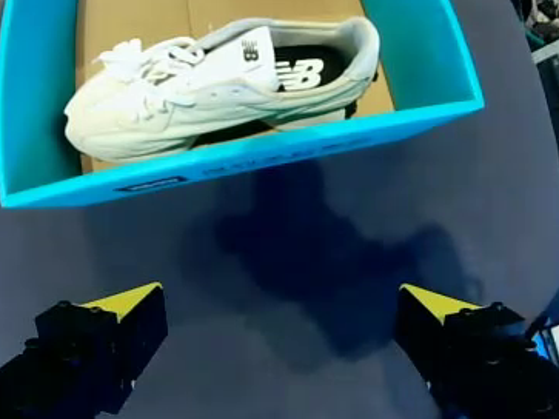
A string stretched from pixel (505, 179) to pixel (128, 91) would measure 46 cm.
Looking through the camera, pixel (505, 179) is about 37 cm away.
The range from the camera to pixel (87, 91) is 24 cm.
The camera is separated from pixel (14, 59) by 18 cm.
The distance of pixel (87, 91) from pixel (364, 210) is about 30 cm.
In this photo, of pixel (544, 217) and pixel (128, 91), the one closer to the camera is pixel (128, 91).
